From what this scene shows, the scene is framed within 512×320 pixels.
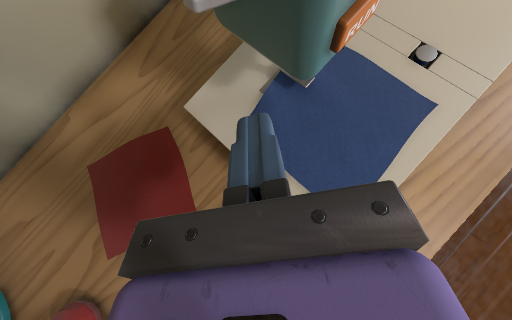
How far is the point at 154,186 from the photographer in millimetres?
322

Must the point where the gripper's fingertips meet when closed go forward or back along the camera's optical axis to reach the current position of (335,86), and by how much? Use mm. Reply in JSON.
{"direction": "forward", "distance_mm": 99}

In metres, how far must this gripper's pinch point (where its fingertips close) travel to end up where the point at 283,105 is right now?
0.120

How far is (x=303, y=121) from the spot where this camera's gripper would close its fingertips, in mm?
116

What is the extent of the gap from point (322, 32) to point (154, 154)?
0.315 m

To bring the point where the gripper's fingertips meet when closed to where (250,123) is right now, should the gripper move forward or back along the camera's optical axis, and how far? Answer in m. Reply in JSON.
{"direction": "back", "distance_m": 0.019}

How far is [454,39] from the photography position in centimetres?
21.8

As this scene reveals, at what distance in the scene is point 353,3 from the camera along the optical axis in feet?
0.337

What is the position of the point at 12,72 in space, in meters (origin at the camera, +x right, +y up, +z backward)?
(-0.379, 0.136, -0.303)

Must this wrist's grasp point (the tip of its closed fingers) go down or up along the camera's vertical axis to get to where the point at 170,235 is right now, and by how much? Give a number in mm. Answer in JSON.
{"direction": "down", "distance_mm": 42}

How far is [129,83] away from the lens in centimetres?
36.6

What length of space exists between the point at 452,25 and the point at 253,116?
27.9cm

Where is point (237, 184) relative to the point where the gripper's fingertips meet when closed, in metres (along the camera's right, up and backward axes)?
(-0.011, -0.026, 0.046)

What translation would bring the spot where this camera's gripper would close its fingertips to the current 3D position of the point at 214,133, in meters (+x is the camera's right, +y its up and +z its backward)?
(-0.055, 0.018, -0.115)

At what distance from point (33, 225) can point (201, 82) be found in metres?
0.394

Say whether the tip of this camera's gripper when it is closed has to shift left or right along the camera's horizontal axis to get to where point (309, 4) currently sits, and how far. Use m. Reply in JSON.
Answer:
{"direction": "right", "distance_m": 0.021}

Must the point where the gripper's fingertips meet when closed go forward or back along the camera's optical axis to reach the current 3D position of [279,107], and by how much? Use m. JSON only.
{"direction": "forward", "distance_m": 0.105}

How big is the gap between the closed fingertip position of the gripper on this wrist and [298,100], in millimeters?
127

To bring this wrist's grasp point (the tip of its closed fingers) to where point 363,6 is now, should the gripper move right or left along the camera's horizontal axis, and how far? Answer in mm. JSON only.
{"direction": "right", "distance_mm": 54}

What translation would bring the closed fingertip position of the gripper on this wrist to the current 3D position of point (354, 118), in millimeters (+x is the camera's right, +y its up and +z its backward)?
(109, 32, -90)
